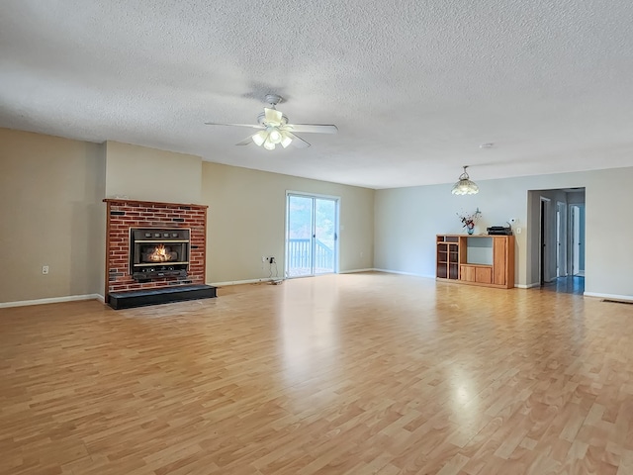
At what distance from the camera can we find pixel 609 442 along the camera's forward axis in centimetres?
195

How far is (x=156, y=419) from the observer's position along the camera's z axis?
2154 millimetres

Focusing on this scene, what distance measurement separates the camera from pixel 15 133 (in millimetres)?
5016

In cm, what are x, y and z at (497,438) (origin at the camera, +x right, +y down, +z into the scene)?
(99, 111, 198)

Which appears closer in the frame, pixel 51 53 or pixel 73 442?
pixel 73 442

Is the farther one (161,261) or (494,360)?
(161,261)

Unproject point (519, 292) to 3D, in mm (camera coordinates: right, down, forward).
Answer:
(4011, 1083, 7090)

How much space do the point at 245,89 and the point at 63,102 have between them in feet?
6.86

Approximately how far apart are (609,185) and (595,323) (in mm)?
3399

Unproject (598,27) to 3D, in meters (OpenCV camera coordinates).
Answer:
(1.74, -1.30, 2.22)

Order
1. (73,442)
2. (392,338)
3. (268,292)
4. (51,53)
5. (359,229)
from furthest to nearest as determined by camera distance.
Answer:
1. (359,229)
2. (268,292)
3. (392,338)
4. (51,53)
5. (73,442)

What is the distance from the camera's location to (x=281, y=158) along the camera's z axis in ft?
21.2

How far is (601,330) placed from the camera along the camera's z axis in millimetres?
4285

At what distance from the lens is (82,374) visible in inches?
110

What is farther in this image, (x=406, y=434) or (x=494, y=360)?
(x=494, y=360)

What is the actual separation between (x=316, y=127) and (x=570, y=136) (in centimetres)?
345

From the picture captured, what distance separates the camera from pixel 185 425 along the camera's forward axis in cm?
209

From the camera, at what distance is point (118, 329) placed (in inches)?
160

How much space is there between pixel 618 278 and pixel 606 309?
1.48 metres

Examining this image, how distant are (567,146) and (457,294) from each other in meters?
3.02

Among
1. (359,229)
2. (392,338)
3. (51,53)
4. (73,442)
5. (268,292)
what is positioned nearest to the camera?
(73,442)

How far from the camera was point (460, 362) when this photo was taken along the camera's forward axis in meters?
3.13

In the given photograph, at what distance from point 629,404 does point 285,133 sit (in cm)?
339
